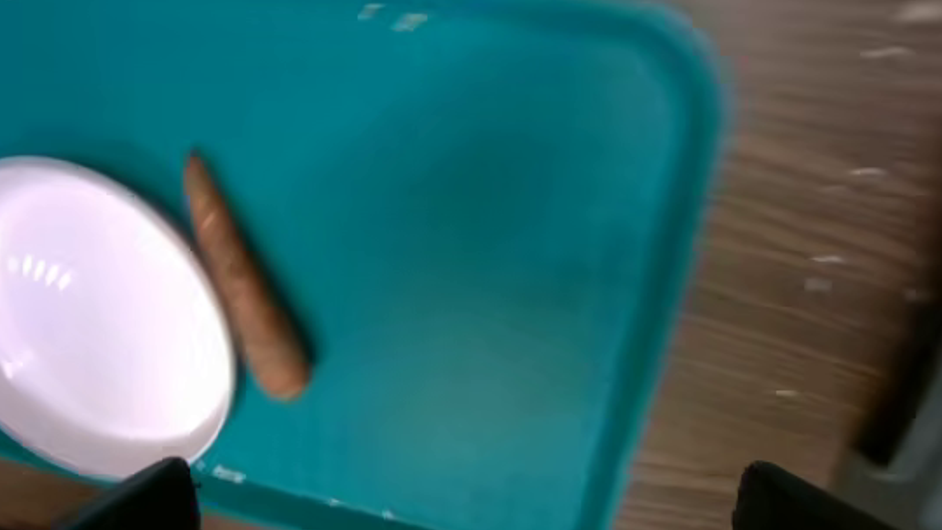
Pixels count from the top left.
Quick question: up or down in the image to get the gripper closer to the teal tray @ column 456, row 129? Up.
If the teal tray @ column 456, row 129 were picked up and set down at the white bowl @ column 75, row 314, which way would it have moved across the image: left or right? Left.
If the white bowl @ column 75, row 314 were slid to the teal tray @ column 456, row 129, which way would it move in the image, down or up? Up.
